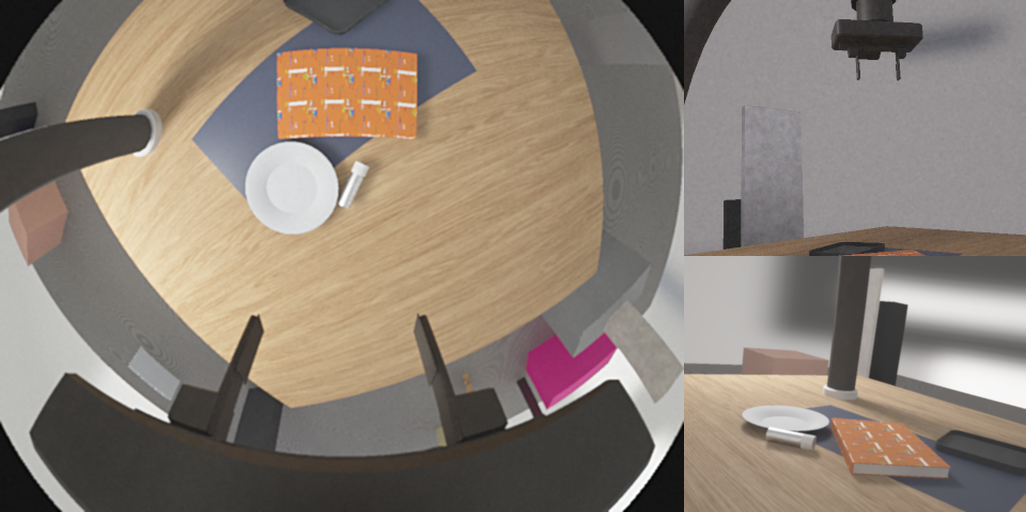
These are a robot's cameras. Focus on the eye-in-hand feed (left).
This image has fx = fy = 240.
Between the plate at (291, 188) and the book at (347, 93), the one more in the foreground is the book.
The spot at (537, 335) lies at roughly 145.2 cm from the camera.
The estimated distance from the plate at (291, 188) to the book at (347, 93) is 16.5 cm.
